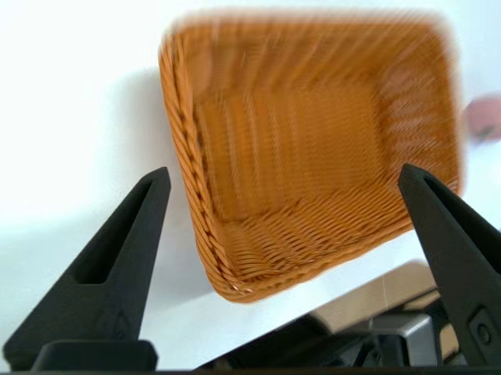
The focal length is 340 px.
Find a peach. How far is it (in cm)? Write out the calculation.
Position in the image: (487, 116)
Edges: (484, 95), (493, 142)
Size in pixels = sqrt((493 - 484)^2 + (142 - 95)^2) = 48 px
True size: about 7.3 cm
Depth = focal length * true size / size in pixels = 340 * 7.3 / 48 = 51.7 cm
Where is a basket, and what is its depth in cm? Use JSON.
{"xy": [186, 156], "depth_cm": 21.2}
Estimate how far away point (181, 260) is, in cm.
30.5
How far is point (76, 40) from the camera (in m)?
0.257
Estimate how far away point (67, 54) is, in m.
0.255
